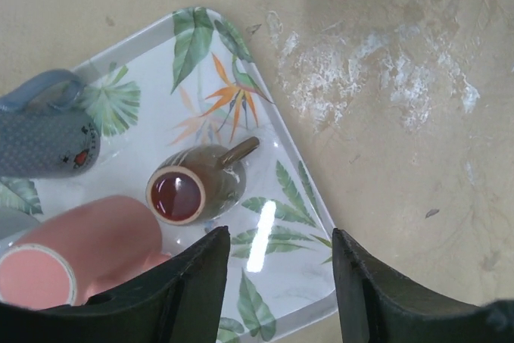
### Pushing it away from the image centre, which direction does the mug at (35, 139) go: right or left?
left

### To drop the leaf-print tray at (176, 94) out of the shot soonest, which way should the camera pan, left or right?
right

### Shifting the gripper to the camera's right: is that moving closer to the mug?
no

